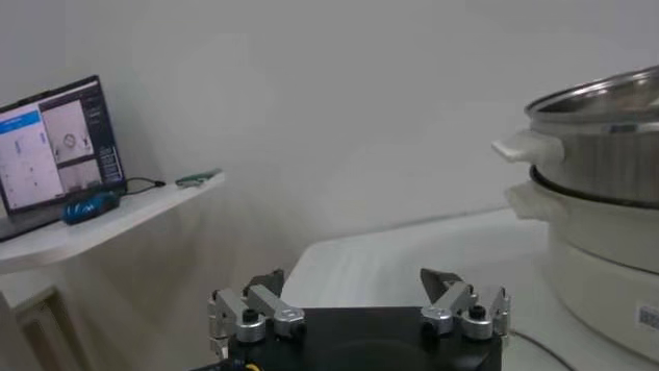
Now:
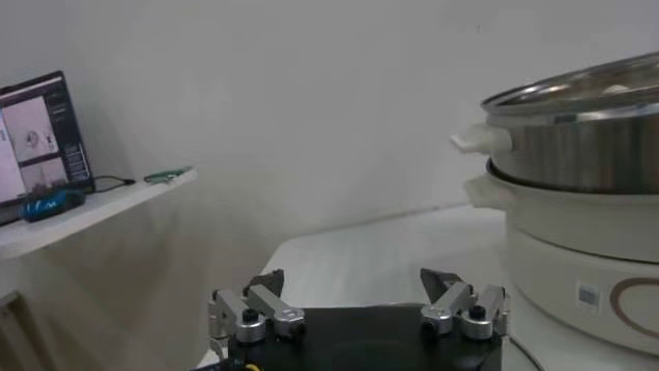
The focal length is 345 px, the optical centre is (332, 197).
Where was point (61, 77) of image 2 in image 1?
[97, 81]
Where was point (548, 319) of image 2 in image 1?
[599, 338]
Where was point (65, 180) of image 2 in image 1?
[99, 182]
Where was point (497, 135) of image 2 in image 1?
[547, 144]
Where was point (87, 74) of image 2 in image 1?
[121, 78]
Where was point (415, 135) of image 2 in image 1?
[447, 139]
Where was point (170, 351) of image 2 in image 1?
[196, 350]
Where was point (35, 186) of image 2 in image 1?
[72, 186]
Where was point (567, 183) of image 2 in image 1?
[629, 197]
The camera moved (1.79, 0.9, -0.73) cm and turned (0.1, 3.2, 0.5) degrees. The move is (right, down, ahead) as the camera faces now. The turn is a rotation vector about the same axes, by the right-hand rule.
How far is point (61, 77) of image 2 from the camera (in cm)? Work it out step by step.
In image 1: (97, 81)
Lens distortion: small
With the camera's turn undone = (97, 81) rotated by (-0.1, -3.2, -0.5) degrees = (67, 79)
Parallax in x = 67 - 61 = 6 px, too small to triangulate
Depth by eye ≈ 71.7 cm
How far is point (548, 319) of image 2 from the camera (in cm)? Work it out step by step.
In image 1: (599, 338)
Lens distortion: small
With the camera's turn undone = (599, 338) rotated by (-0.1, -3.2, -0.5) degrees = (571, 331)
Parallax in x = 571 - 548 = 23 px
Pixels from centre = 571 - 332 = 239 px
Depth = (focal length * move right - pixels from centre * move ahead) / parallax = (345 * 1.79 - 239 * (-0.73)) / 23 = (617.55 - (-174.47)) / 23 = 792.02 / 23 = 34.4 cm
